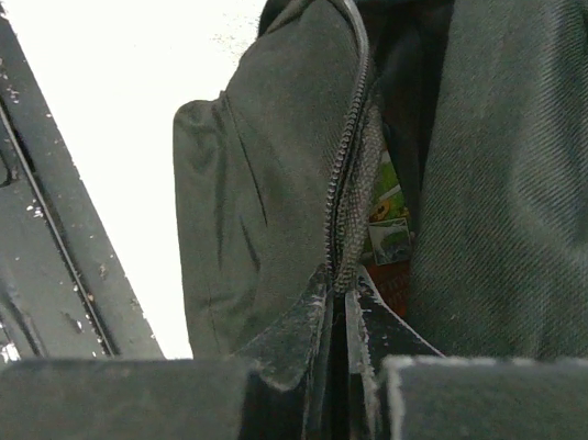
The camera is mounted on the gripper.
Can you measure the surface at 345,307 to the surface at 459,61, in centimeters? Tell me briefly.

Straight line: 9.5 cm.

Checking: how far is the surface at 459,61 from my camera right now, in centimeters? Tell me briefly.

15.1 cm, roughly.

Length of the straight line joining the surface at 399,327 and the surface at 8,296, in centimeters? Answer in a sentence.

That's roughly 42.2 cm.

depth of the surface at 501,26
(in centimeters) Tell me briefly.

Somewhere near 14.8 cm.

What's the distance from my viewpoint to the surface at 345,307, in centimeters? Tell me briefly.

About 10.6 cm from the camera.

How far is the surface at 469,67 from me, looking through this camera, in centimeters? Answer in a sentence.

The depth is 14.9 cm.

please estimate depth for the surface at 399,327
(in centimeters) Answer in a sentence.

It's roughly 8.9 cm from the lens.

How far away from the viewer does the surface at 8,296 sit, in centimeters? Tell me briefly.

Roughly 42.1 cm from the viewpoint.

